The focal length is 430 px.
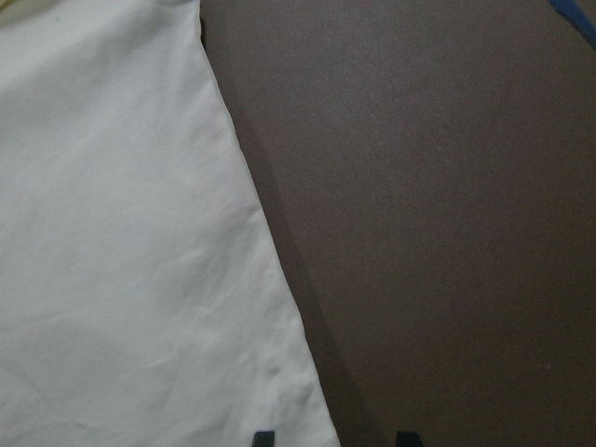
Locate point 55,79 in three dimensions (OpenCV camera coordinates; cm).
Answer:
(-14.8, -8.7, 26.1)

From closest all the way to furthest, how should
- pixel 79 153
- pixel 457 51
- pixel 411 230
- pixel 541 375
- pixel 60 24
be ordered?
pixel 541 375, pixel 411 230, pixel 457 51, pixel 79 153, pixel 60 24

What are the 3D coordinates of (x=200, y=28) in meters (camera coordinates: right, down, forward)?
(-0.058, -0.115, 0.254)

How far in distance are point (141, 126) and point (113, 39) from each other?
69 millimetres

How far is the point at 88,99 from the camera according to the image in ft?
0.830

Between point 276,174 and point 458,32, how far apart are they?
119mm

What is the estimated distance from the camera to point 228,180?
0.216 m

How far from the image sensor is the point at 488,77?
208 millimetres

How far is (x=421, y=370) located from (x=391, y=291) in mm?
33

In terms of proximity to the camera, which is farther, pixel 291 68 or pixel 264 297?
pixel 291 68

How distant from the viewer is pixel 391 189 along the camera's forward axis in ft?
0.654

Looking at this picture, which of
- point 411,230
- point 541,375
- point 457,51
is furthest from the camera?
point 457,51

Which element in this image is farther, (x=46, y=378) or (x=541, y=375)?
(x=46, y=378)

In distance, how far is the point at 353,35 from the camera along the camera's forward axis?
0.764 ft

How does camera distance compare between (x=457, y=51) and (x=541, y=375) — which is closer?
(x=541, y=375)

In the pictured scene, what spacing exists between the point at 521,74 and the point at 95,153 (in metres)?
0.225

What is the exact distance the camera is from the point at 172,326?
0.198m

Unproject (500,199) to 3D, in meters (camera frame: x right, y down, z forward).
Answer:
(0.088, -0.010, 0.187)

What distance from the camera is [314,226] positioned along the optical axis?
0.660 feet

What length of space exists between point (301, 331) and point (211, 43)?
0.574 feet

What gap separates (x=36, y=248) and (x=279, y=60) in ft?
0.540

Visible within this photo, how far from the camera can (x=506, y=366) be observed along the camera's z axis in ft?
0.545

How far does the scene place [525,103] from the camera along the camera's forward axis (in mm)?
200
